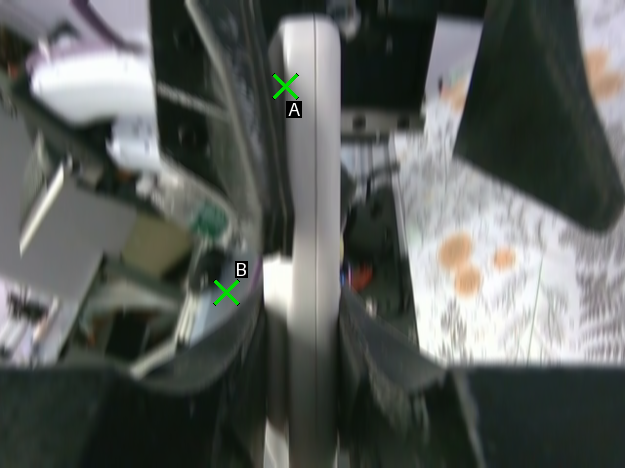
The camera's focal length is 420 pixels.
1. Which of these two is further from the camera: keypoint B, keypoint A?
Keypoint B
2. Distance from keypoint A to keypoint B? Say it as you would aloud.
Seventy-three centimetres
